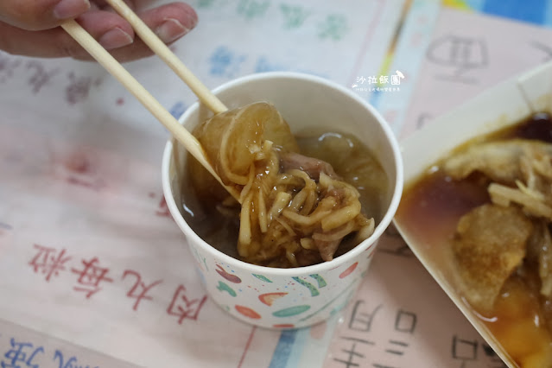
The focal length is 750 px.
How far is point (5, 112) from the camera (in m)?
0.401
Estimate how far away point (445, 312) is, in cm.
33.8
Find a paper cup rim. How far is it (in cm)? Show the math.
Location: (303, 269)
Opposite edges: (165, 198), (402, 168)
Size in the image = sqrt((402 - 165)^2 + (198 - 168)^2) = 239 px
Physical size: about 9.1 cm
Distance from the camera = focal length * physical size / size in the image = 750 * 9.1 / 239 = 28.6 cm
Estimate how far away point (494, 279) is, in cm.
32.4
